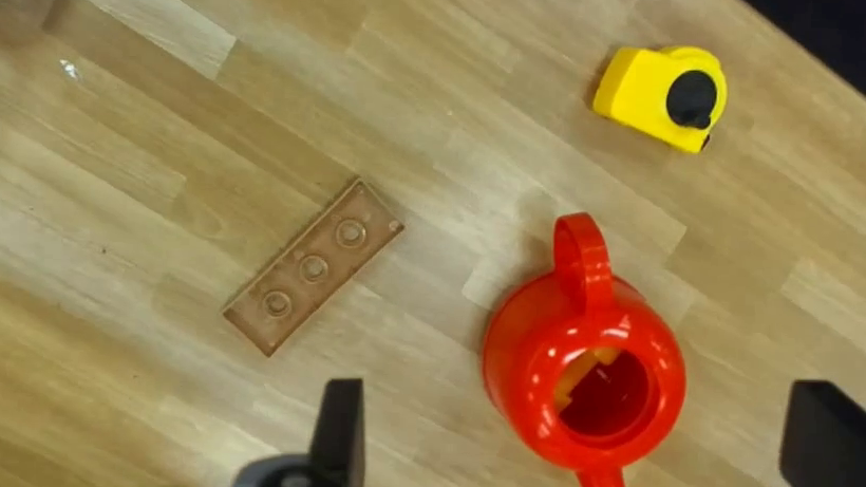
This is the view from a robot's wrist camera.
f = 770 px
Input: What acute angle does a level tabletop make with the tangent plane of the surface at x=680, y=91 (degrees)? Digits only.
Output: 7
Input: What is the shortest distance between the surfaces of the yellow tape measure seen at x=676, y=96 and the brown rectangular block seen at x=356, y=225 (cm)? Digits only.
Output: 12.7
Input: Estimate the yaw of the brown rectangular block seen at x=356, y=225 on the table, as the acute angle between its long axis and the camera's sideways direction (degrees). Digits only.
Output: 44
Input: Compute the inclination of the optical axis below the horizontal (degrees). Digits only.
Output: 80
